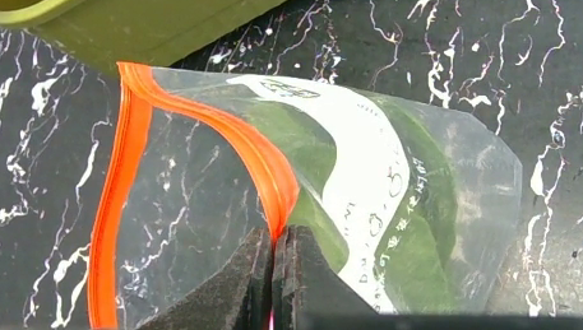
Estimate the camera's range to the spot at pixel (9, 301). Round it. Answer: 21 inches
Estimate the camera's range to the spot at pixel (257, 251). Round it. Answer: 5 inches
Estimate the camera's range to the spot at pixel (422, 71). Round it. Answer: 18 inches
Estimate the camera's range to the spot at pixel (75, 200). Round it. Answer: 21 inches
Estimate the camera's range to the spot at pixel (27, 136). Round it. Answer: 23 inches
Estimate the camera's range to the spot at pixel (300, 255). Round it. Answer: 5 inches
